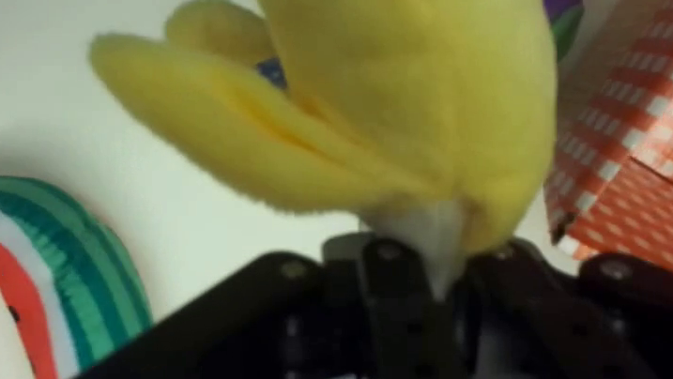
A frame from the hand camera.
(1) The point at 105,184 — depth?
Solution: 11.4 inches
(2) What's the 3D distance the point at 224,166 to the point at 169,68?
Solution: 0.8 inches
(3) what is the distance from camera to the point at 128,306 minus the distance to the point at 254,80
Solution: 6.0 inches
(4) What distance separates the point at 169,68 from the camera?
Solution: 4.7 inches
